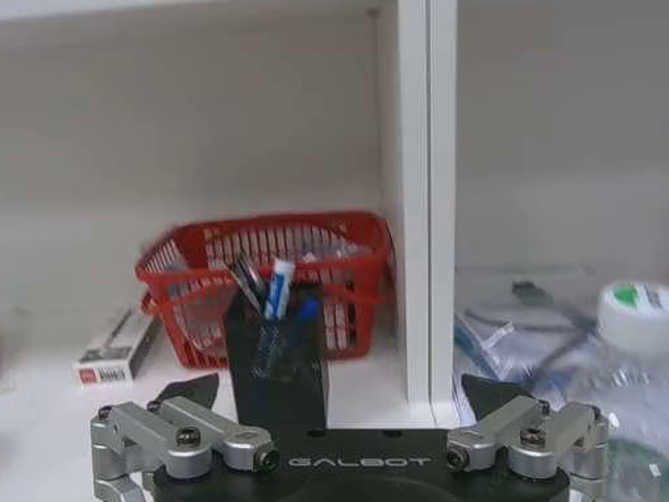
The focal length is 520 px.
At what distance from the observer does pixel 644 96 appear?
0.591 metres

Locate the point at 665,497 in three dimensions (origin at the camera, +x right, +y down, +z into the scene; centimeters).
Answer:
(14.4, 10.7, 22.3)

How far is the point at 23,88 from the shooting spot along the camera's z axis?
1.914 ft

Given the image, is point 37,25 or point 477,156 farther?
point 477,156

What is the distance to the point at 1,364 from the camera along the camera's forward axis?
0.555 m

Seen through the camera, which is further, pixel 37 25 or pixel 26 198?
pixel 26 198

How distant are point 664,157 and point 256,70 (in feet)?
1.588

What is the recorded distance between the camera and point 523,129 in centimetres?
60.5

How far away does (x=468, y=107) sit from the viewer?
59.7cm

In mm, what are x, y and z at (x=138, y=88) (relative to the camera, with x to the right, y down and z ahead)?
(-222, -184, 583)

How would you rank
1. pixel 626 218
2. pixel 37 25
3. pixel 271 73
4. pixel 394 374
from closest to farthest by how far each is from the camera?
pixel 37 25 → pixel 394 374 → pixel 271 73 → pixel 626 218

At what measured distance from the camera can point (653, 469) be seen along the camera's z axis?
0.730 ft

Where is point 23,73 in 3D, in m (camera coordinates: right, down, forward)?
(-0.356, -0.203, 0.578)

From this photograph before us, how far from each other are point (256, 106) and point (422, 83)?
278 mm

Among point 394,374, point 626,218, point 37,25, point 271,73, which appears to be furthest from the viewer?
point 626,218

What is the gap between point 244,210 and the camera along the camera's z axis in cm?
63.1

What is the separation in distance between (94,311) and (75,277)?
2.01 inches

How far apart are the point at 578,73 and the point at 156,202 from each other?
511mm

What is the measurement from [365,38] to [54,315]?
20.70 inches

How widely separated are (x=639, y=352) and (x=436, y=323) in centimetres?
20.0

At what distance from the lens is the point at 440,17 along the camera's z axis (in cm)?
34.6

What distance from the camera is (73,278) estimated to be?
665mm
